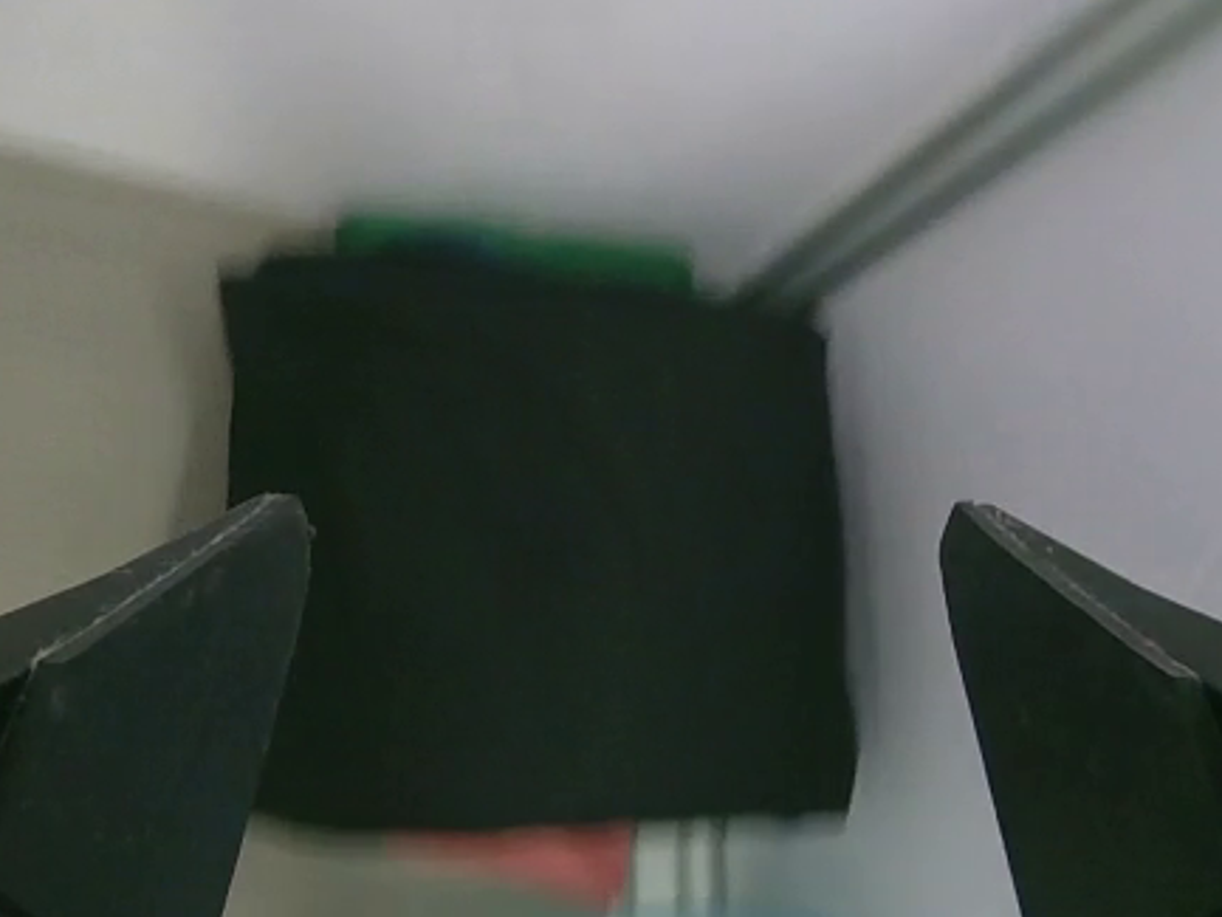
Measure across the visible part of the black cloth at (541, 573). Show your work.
Real size ≈ 22.0 cm
Endpoints: (527, 271), (553, 821)
Apparent size = √((553 − 527)² + (821 − 271)²) = 551 px
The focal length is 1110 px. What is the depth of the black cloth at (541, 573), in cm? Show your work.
Distance from the camera = focal length × real size ÷ apparent size = 1110 × 22.0 ÷ 551 = 44.3 cm
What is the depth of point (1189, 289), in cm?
39.9
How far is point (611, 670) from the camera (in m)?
0.432
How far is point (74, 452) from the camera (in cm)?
44.8
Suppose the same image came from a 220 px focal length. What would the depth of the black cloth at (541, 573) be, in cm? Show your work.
Distance from the camera = focal length × real size ÷ apparent size = 220 × 22.0 ÷ 551 = 8.8 cm
